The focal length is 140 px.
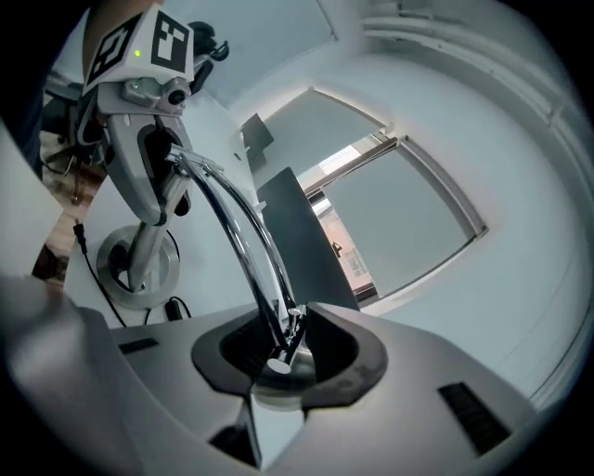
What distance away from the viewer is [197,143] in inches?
19.48

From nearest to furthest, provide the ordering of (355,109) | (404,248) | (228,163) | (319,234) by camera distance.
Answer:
1. (319,234)
2. (404,248)
3. (228,163)
4. (355,109)

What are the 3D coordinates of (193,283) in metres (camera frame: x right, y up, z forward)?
(-0.230, -0.108, 0.266)

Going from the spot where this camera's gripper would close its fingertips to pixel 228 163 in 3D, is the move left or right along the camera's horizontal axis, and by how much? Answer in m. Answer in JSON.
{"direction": "left", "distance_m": 0.361}

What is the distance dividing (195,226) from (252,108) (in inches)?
70.19

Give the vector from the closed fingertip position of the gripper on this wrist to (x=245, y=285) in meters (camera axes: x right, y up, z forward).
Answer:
(-0.148, -0.103, 0.299)

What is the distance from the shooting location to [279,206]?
2.154 feet

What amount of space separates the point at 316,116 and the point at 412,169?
92.2 centimetres

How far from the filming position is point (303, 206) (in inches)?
23.31

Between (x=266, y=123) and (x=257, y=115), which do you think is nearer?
(x=257, y=115)

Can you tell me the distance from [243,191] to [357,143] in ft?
2.65

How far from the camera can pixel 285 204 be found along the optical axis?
25.33 inches

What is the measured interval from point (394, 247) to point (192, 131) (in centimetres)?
114.3

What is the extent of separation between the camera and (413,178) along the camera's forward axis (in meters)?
0.63

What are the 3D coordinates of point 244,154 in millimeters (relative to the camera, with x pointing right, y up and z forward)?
(-395, 620, 963)

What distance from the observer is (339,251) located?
3.421ft

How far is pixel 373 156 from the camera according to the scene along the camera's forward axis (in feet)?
2.55

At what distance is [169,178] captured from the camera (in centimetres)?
8.8

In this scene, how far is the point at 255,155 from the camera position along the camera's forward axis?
93.8 cm

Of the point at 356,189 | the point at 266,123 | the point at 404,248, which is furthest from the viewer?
the point at 266,123

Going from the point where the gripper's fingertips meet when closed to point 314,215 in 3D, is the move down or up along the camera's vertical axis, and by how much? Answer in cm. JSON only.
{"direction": "up", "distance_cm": 13.3}

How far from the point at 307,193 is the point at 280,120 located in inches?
39.56

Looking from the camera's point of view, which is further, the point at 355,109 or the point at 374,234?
the point at 355,109

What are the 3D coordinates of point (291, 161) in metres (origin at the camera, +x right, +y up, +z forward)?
(-0.029, 0.555, 0.983)

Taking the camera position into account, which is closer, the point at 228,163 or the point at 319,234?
the point at 319,234

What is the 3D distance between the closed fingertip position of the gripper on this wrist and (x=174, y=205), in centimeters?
13.4

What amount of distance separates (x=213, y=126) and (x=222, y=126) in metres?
0.17
